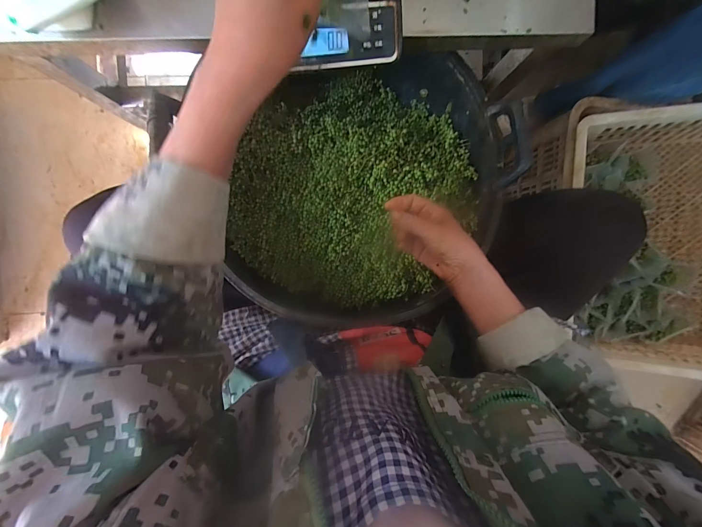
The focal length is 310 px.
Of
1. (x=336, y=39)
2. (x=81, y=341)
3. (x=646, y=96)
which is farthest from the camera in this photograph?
(x=646, y=96)

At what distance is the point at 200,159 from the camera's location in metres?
0.205

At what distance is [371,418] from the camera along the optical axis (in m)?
0.222

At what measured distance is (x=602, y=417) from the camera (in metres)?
0.277

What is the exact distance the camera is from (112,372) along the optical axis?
17.8 centimetres

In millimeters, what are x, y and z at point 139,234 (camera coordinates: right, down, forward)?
(-137, -19, 202)

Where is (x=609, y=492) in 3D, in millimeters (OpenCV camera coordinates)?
(144, 128, 174)

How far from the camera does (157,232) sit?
203mm

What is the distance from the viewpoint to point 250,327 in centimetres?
42.2

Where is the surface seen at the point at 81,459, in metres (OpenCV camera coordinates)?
(-0.140, 0.101, 0.162)

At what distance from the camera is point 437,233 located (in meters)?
0.342

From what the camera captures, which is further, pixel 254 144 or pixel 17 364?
pixel 254 144

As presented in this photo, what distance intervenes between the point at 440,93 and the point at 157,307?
0.546m

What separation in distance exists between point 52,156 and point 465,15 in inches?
40.55

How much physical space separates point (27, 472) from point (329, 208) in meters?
0.404

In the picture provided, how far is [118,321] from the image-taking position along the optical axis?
194 millimetres

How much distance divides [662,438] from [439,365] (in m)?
0.199

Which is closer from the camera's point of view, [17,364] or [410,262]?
[17,364]

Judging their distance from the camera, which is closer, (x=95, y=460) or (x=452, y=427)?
(x=95, y=460)

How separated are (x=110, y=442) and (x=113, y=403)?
1.9 centimetres

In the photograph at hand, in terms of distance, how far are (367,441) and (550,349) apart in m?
0.236

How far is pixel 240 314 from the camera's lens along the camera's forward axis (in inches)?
16.21

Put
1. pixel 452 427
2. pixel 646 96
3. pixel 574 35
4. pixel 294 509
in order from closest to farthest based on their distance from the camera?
pixel 294 509, pixel 452 427, pixel 574 35, pixel 646 96
